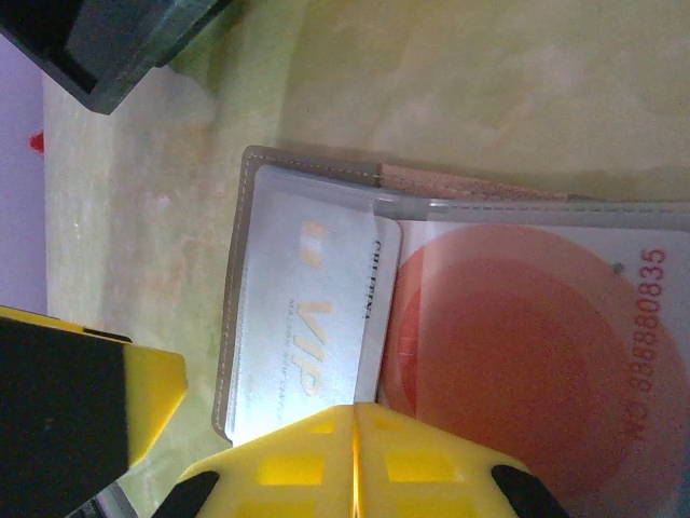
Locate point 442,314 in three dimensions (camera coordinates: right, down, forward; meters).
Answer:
(0.019, 0.011, 0.085)

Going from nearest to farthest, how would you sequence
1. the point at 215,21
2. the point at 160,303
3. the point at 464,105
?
the point at 464,105, the point at 215,21, the point at 160,303

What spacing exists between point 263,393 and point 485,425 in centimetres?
7.3

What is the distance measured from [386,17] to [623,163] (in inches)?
2.56

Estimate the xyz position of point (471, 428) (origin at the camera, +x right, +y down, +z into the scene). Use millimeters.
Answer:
(24, 33, 81)

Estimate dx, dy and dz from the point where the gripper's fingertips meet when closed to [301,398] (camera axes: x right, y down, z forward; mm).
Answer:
(-15, 2, 24)

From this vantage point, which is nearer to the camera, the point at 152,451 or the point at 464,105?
the point at 464,105

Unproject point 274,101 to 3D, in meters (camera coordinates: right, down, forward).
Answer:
(-0.024, -0.051, 0.136)

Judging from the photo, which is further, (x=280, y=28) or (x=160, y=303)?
(x=160, y=303)

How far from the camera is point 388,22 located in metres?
0.100

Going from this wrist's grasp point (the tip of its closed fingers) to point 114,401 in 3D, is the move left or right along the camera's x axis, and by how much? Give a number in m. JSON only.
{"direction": "left", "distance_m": 0.067}

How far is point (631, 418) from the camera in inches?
2.48

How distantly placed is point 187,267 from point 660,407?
0.579 ft

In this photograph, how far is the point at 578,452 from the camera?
6.8 centimetres

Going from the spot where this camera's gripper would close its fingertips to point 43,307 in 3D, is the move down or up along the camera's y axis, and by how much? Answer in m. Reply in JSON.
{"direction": "down", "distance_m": 0.028}

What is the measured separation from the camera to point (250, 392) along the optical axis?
134mm

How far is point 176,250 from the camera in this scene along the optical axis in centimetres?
19.9

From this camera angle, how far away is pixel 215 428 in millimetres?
173

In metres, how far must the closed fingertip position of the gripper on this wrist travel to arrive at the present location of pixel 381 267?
0.035

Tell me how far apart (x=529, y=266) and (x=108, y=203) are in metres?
0.294

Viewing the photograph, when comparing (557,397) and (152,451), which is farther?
(152,451)

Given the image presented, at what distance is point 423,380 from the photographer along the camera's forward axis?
89 millimetres

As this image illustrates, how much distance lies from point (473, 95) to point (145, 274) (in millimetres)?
208

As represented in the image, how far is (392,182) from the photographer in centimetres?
10.0

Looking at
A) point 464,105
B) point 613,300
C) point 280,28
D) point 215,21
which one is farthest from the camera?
point 215,21

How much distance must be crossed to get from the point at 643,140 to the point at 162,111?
0.681 ft

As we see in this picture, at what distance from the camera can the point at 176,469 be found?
207 mm
